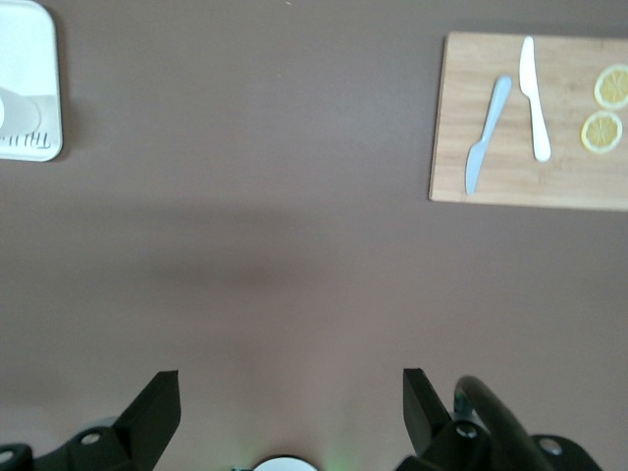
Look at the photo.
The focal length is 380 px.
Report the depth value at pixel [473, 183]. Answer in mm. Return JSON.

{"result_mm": 575}

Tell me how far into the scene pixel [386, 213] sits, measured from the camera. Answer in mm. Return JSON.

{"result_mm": 596}

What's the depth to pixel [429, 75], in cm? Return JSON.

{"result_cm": 55.3}

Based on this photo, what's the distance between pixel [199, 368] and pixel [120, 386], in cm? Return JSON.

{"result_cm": 14.6}

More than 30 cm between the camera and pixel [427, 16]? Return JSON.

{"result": true}

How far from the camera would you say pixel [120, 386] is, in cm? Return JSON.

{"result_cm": 65.6}

